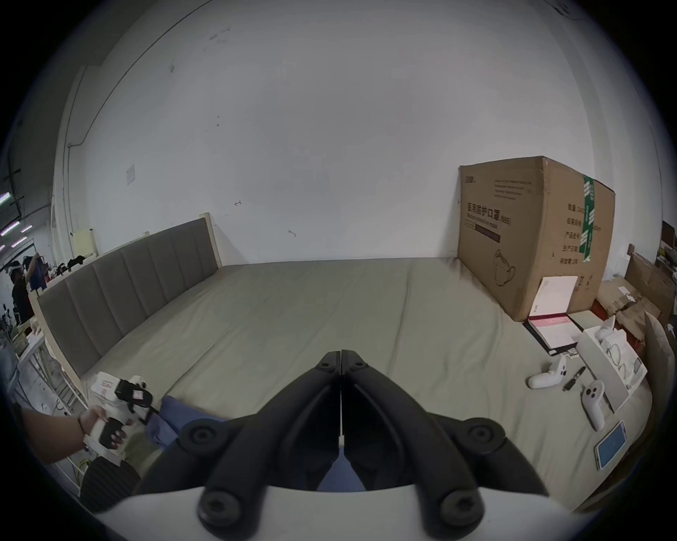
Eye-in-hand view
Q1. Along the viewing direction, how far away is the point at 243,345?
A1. 504 mm.

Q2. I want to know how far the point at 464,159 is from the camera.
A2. 798 mm.

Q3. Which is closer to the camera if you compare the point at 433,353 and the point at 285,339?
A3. The point at 433,353.

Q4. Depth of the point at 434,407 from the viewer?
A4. 292 mm.

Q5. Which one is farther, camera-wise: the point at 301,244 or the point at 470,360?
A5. The point at 301,244.

